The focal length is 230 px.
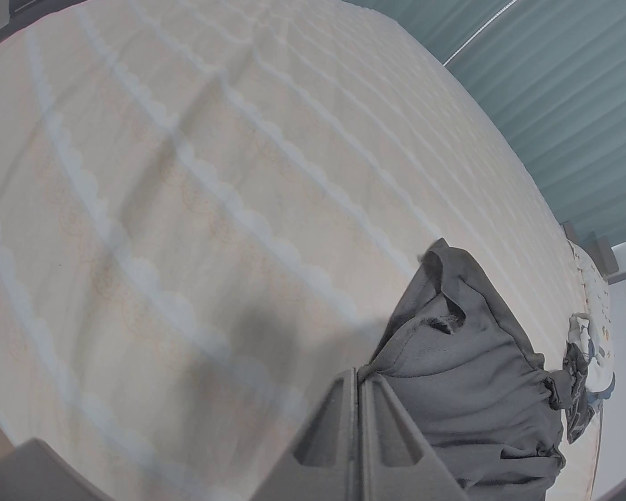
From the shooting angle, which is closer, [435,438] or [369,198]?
[435,438]

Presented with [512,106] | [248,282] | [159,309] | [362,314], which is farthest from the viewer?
[512,106]

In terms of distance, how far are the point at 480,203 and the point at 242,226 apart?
0.398m

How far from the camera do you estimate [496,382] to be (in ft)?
0.614

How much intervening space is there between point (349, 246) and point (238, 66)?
228 mm

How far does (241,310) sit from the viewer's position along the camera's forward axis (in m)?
0.141

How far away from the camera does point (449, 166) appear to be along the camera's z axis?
1.101 ft

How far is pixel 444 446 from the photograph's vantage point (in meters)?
0.139

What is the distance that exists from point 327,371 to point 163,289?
4.51 inches

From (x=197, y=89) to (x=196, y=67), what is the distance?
4.0cm

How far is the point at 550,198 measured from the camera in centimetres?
100.2

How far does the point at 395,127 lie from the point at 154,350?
14.31 inches

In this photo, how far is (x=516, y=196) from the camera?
49.8 cm

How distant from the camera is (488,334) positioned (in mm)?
198

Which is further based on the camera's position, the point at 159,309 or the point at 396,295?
the point at 396,295

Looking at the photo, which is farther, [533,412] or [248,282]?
[533,412]

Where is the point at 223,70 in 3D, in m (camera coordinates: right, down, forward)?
(-0.099, -0.184, 0.202)

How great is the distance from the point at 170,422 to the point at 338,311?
12.9cm

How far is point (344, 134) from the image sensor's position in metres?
0.242

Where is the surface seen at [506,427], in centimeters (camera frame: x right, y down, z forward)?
(21.5, 21.1, 16.8)

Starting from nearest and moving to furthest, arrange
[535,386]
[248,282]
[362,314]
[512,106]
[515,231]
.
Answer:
[248,282] < [362,314] < [535,386] < [515,231] < [512,106]

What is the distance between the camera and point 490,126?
703 mm

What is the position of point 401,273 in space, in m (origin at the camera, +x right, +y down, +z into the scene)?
(0.081, 0.022, 0.203)
